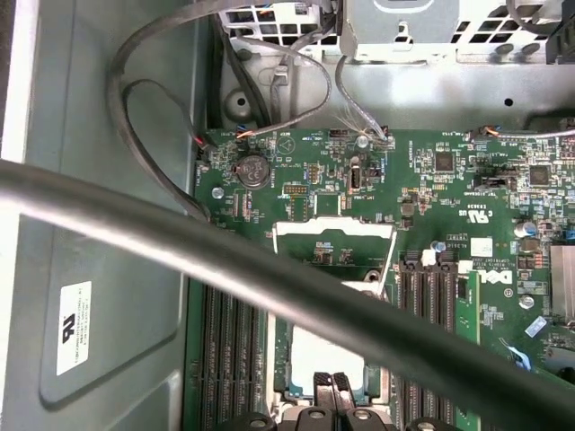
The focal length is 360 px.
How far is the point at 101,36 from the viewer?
0.137 m

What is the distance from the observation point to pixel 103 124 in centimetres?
14.0

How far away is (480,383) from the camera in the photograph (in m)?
0.062

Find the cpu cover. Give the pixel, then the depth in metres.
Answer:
(296, 230), 0.178 metres

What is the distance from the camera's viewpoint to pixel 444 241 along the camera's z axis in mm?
223

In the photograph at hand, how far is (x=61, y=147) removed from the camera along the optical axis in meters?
0.117

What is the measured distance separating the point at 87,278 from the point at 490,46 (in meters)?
0.277

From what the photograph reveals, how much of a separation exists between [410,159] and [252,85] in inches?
4.84

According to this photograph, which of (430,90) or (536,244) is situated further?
(430,90)

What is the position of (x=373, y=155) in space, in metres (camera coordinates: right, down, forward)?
(0.056, -0.042, 0.231)

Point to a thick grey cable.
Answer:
(269, 269)

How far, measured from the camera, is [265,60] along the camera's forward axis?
0.862ft

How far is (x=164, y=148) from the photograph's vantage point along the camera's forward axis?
197 mm

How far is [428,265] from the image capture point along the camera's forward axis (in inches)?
8.21

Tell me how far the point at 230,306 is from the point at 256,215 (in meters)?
0.061

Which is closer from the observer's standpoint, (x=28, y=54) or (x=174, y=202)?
(x=28, y=54)

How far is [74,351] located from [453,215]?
0.697ft

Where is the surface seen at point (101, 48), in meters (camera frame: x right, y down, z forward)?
(-0.072, -0.067, 0.137)

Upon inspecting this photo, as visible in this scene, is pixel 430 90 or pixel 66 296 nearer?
pixel 66 296
